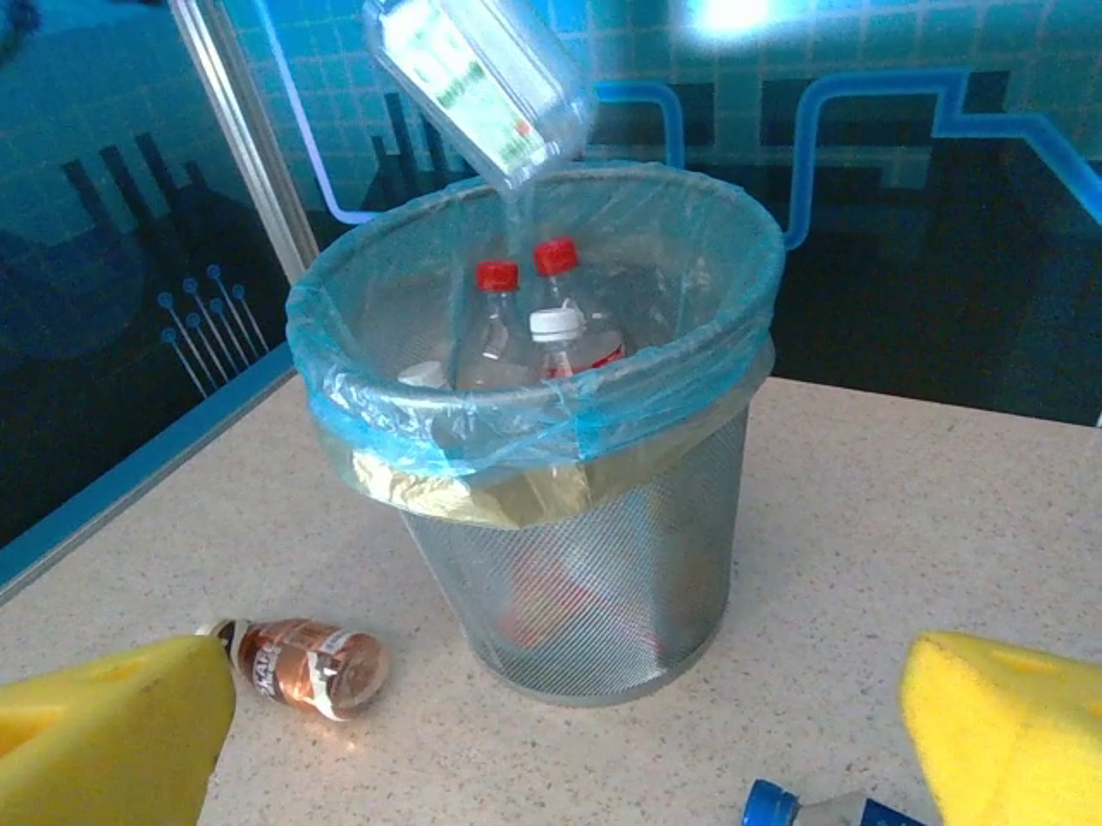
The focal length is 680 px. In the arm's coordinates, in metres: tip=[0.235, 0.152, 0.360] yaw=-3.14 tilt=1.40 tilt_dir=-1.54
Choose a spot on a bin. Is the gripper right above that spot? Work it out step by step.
Bin: at (586, 570)
Going straight down, the gripper lands: below the image
Error right in the image: about -0.014 m
Error up in the image: about 0.181 m
Image right, in the arm's axes = (cos(yaw), sin(yaw)) = (cos(-3.14), sin(-3.14)) = (-1.000, -0.002)
Image up, in the arm's axes = (-sin(yaw), cos(yaw)) = (0.002, -1.000)
Move = error right * image right + error up * image up = -0.014 * (-1.000, -0.002) + 0.181 * (0.002, -1.000) = (0.014, -0.181) m
New position = tip + move = (0.235, 0.152) + (0.014, -0.181) = (0.249, -0.029) m
Length of the move = sqrt(0.014^2 + (-0.181)^2) = 0.182 m
Lined up (within 0.02 m)? 0.182 >= 0.02, so no
